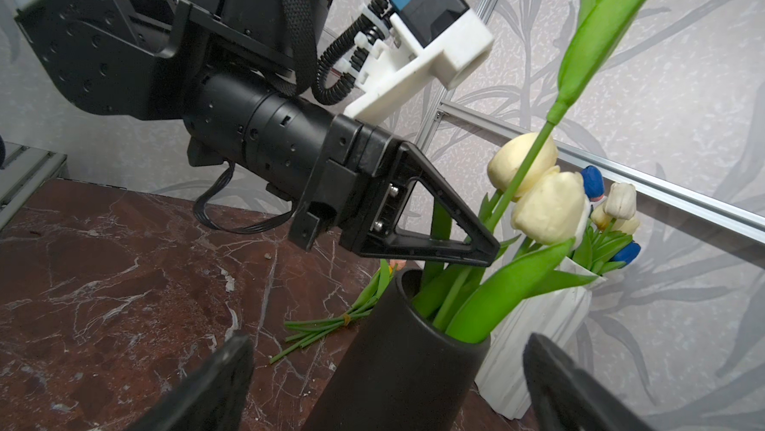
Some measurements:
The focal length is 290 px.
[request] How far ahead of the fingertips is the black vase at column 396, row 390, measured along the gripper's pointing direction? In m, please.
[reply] 0.038 m.
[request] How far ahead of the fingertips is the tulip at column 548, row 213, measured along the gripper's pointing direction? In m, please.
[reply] 0.071 m.
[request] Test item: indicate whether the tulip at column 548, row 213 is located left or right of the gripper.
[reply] Right.
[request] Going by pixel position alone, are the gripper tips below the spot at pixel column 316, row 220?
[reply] Yes.
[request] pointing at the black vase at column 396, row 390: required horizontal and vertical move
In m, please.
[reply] 0.009 m right, 0.090 m down.
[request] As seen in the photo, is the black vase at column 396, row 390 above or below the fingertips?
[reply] Below.
